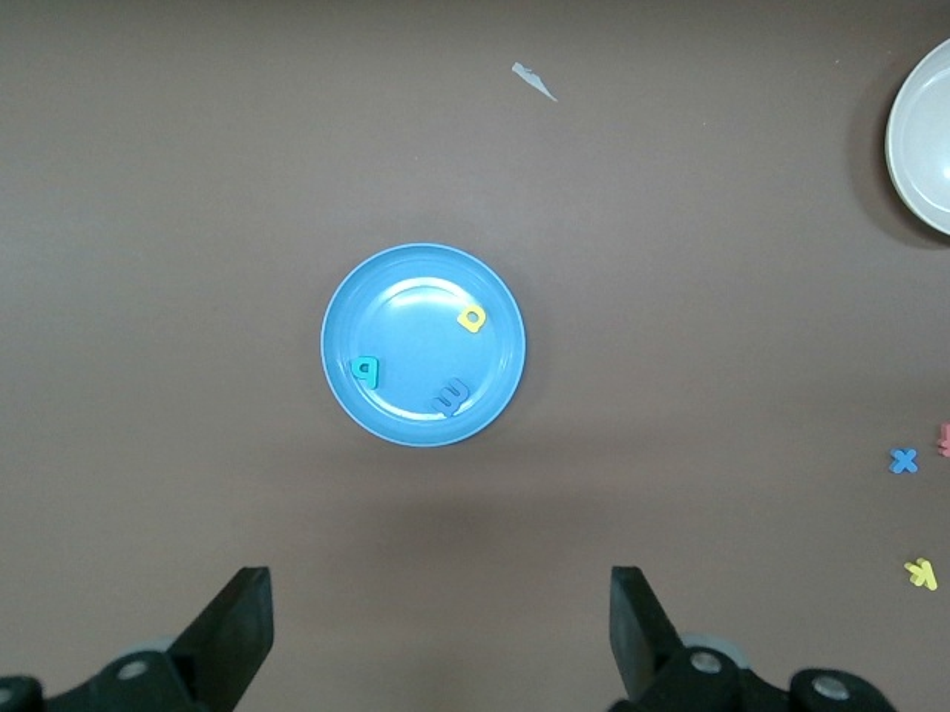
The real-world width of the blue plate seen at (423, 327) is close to 19.6 centimeters.
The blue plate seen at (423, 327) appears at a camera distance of 57.4 centimeters.
